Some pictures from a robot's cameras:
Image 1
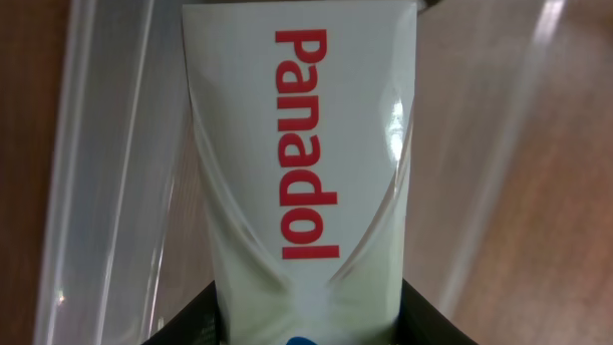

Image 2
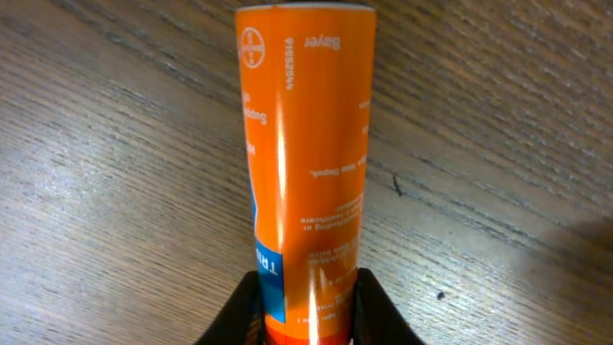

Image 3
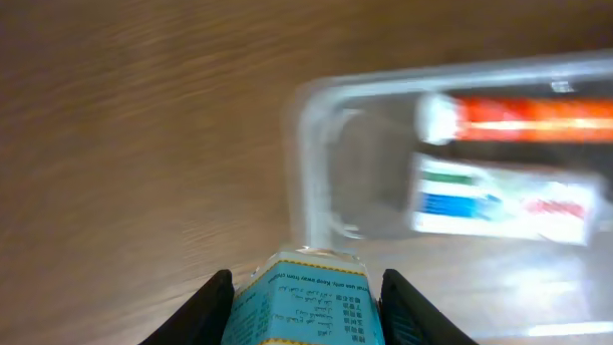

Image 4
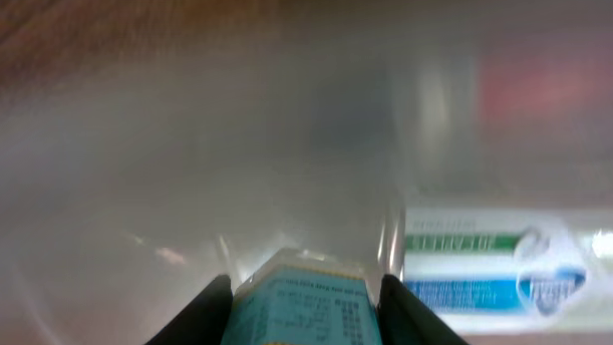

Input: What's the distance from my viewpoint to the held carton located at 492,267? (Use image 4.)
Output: 132 millimeters.
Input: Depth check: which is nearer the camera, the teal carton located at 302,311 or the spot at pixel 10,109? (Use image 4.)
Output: The teal carton located at 302,311.
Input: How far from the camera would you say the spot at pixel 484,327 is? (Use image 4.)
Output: 147 millimeters.
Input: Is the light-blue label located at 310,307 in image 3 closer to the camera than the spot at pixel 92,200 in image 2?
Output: Yes.
